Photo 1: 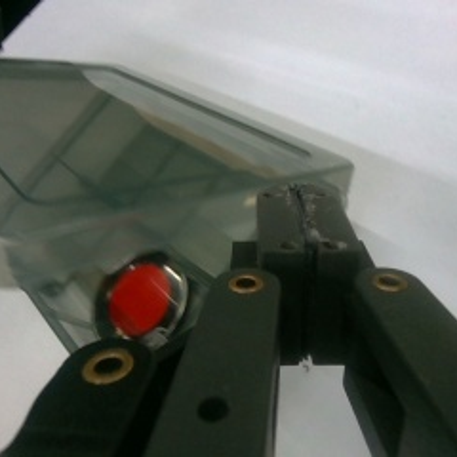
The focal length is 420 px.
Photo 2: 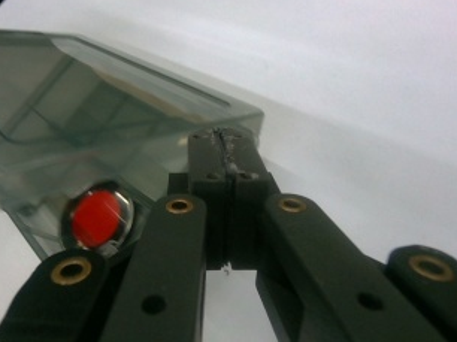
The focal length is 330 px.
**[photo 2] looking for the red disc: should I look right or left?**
Left

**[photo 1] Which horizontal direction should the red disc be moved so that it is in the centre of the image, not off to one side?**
Right

